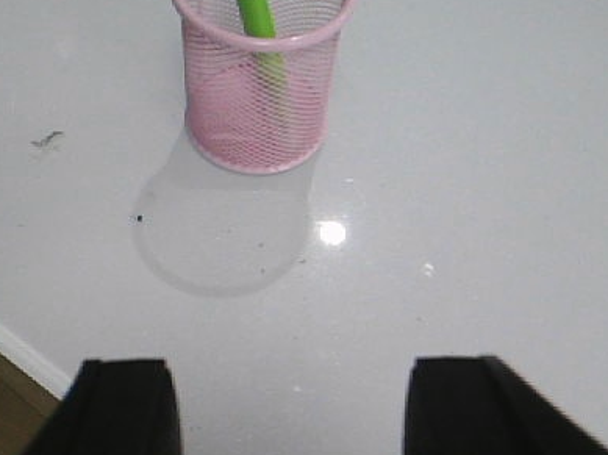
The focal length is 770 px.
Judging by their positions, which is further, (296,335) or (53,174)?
(53,174)

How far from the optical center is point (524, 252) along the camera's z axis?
406mm

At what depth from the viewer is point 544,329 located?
382 millimetres

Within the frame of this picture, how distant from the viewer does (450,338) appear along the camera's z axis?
14.76 inches

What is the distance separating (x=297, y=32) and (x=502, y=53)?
149mm

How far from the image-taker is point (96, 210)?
39.7cm

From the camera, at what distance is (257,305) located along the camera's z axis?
37.5cm

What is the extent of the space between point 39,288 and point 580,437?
32.2 cm

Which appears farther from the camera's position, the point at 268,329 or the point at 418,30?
the point at 418,30

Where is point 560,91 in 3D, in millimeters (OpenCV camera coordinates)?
(155, -82, 472)

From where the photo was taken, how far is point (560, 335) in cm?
38.1

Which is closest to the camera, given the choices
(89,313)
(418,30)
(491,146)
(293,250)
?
(89,313)

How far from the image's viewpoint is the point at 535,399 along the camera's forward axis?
0.325 feet

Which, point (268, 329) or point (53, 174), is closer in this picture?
point (268, 329)

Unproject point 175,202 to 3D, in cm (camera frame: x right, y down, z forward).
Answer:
(-6.8, -1.3, 40.4)

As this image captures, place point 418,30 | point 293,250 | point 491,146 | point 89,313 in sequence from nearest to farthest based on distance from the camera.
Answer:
point 89,313 < point 293,250 < point 491,146 < point 418,30

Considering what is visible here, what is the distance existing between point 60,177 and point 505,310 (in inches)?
9.45

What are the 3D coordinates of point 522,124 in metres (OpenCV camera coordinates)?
(0.127, -0.060, 0.454)

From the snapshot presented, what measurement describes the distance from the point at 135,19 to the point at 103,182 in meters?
0.127

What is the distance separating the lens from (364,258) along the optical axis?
0.395 meters

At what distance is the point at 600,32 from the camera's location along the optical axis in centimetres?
50.5

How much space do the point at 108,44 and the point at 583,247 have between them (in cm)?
29.6

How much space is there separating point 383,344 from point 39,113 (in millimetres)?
230
